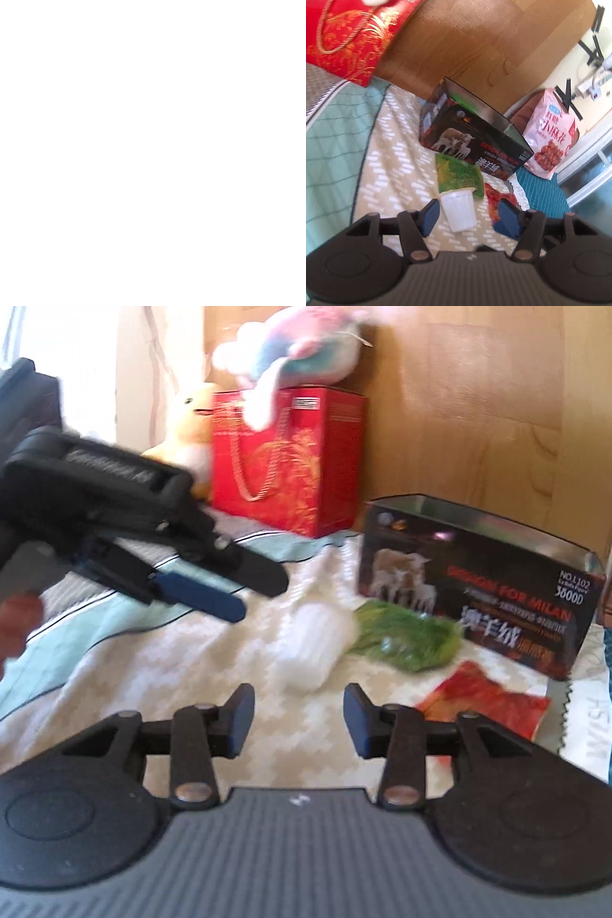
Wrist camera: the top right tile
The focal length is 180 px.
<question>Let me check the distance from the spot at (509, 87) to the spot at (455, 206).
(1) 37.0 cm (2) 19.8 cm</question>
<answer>1</answer>
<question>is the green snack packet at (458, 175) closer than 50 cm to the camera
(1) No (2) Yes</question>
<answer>2</answer>
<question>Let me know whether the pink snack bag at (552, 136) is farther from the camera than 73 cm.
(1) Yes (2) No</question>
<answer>2</answer>
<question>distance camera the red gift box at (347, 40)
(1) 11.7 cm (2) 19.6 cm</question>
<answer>2</answer>
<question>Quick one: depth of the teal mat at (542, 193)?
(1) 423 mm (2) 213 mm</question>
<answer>1</answer>
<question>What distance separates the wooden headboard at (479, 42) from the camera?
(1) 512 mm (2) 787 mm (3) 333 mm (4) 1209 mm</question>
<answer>3</answer>
